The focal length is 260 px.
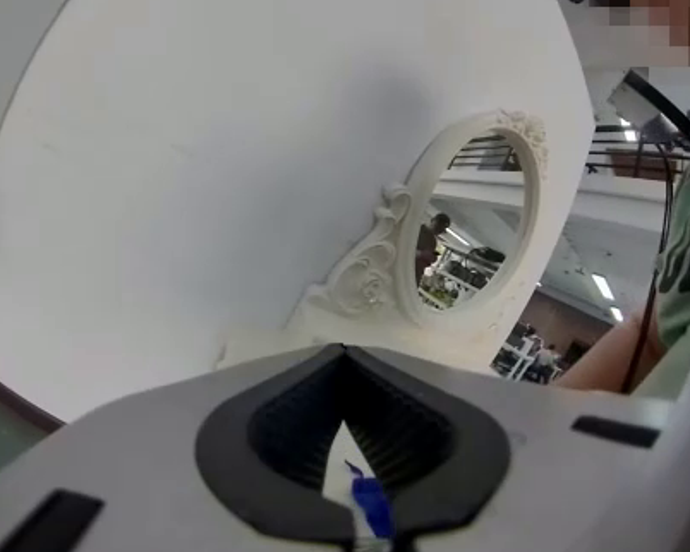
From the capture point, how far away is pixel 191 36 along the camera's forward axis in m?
0.32

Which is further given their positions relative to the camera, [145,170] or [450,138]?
[450,138]

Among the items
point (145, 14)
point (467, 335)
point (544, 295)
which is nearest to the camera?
point (145, 14)

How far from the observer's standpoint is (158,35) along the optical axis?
29.2cm

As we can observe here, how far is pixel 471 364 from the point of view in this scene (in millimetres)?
872

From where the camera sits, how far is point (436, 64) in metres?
0.48

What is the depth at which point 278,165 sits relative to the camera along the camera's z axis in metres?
0.48

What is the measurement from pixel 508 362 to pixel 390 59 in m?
6.23

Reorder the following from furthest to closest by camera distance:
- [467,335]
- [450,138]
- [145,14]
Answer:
[467,335] → [450,138] → [145,14]

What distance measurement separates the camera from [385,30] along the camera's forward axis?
41.2 centimetres

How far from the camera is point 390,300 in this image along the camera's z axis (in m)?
0.66

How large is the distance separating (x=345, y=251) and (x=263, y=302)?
0.737ft

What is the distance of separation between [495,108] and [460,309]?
0.62 m

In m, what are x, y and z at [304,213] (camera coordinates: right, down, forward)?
(-0.087, -0.132, 0.536)

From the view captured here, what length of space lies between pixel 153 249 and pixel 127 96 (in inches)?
12.28

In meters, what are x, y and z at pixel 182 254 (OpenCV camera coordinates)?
(-0.335, -0.033, 0.486)

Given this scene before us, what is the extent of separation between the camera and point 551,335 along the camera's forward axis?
520.9 cm

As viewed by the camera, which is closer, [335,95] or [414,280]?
[335,95]

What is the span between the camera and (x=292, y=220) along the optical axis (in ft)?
1.75

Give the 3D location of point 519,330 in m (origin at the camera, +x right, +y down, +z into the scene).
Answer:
(3.649, 1.277, 5.008)

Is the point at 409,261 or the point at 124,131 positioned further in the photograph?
the point at 409,261

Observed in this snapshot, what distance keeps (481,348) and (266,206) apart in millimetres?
857

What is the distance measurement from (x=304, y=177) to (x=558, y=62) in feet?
3.51
